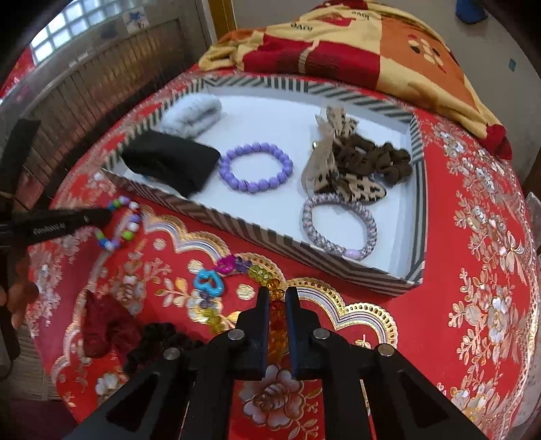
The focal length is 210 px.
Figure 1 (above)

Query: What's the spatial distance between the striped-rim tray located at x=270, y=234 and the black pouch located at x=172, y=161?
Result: 12.6 cm
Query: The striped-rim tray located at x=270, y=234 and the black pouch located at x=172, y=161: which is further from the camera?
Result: The black pouch
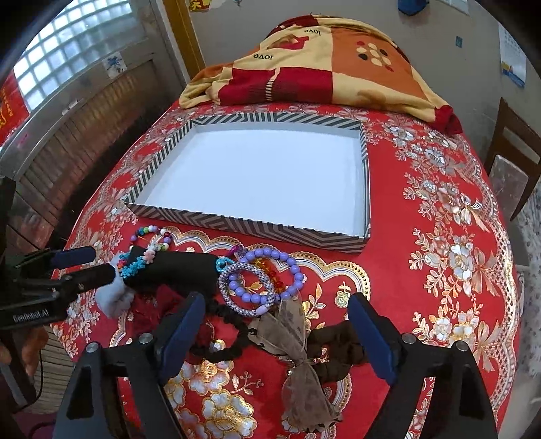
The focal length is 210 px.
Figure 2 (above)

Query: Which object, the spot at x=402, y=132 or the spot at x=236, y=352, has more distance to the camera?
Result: The spot at x=402, y=132
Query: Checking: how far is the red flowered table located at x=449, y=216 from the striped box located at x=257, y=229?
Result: 26.9 cm
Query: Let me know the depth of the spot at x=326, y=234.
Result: 18.8 cm
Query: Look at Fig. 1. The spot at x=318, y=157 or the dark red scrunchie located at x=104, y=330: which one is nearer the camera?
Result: The dark red scrunchie located at x=104, y=330
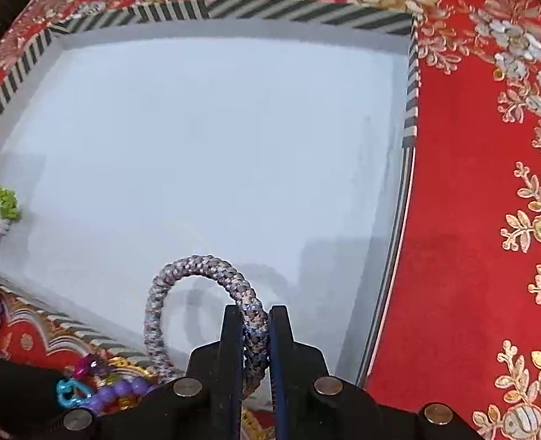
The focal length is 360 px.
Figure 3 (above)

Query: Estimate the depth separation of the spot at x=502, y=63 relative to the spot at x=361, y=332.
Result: 4.6 cm
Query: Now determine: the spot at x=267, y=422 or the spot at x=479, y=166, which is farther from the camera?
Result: The spot at x=479, y=166
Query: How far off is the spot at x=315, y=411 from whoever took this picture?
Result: 7.4 cm
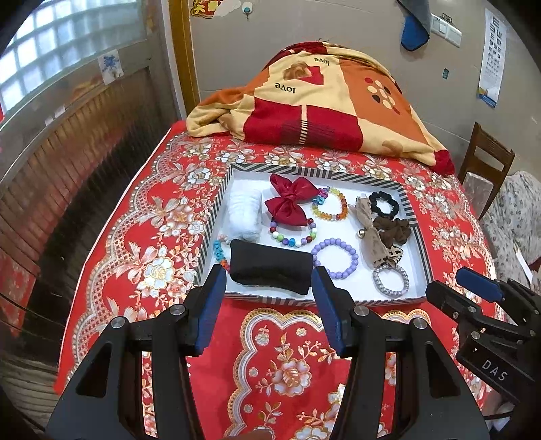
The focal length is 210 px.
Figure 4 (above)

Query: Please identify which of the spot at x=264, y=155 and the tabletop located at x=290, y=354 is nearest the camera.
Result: The tabletop located at x=290, y=354
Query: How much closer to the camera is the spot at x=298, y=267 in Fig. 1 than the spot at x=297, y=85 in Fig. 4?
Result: 31.6 cm
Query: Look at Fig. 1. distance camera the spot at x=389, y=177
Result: 16.3 cm
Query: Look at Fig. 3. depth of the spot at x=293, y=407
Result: 7.5 cm
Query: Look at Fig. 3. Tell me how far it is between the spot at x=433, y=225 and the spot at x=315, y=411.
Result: 12.8 cm
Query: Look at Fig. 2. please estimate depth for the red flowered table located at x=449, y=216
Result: 21.5 cm
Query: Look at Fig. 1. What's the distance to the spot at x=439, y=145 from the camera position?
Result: 20.8 cm
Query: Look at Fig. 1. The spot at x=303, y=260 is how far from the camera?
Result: 13.9 cm
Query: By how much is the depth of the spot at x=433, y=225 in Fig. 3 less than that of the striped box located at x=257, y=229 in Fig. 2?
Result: 4.7 cm
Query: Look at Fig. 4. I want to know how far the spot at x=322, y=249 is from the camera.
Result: 29.7 cm
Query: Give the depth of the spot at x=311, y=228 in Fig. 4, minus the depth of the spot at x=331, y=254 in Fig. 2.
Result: 10.1 cm
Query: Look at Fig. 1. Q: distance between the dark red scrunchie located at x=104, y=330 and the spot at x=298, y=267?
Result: 16.2 cm
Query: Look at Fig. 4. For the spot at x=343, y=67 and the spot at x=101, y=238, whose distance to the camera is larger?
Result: The spot at x=343, y=67
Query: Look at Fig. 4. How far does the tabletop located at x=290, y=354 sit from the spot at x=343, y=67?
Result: 78.1 cm
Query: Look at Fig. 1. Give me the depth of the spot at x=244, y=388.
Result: 11.4 cm
